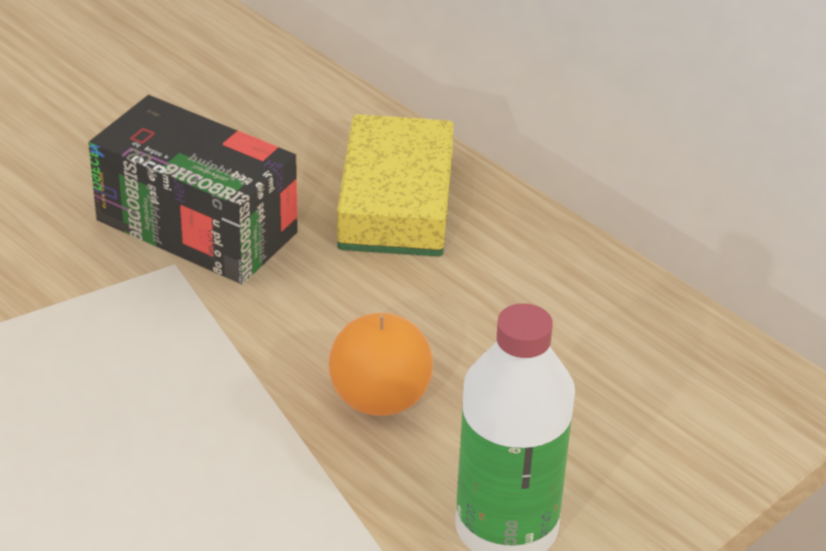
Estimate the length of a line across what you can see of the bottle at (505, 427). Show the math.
Real span ≈ 6.0 cm
Edges: (461, 424), (569, 432)
Apparent span = √((569 − 461)² + (432 − 424)²) = 108 px
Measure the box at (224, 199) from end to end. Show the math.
Real span ≈ 15.6 cm
Edges: (89, 140), (297, 232)
Apparent span = √((297 − 89)² + (232 − 140)²) = 227 px
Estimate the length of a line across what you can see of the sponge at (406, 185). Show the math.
Real span ≈ 7.4 cm
Edges: (342, 181), (448, 189)
Apparent span = √((448 − 342)² + (189 − 181)²) = 106 px
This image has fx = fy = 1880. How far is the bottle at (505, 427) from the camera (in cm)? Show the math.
Depth = focal length × real span ÷ apparent span = 1880 × 6.0 ÷ 108 = 104.4 cm
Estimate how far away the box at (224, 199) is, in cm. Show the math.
Depth = focal length × real span ÷ apparent span = 1880 × 15.6 ÷ 227 = 129.2 cm
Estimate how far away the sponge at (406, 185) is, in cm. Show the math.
Depth = focal length × real span ÷ apparent span = 1880 × 7.4 ÷ 106 = 131.2 cm
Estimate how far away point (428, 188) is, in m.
1.304
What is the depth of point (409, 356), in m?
1.152
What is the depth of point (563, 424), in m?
1.040
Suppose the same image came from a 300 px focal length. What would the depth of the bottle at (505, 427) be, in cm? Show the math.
Depth = focal length × real span ÷ apparent span = 300 × 6.0 ÷ 108 = 16.7 cm
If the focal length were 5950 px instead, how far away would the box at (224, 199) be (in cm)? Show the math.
Depth = focal length × real span ÷ apparent span = 5950 × 15.6 ÷ 227 = 408.9 cm
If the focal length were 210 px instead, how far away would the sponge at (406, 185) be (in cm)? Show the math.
Depth = focal length × real span ÷ apparent span = 210 × 7.4 ÷ 106 = 14.7 cm
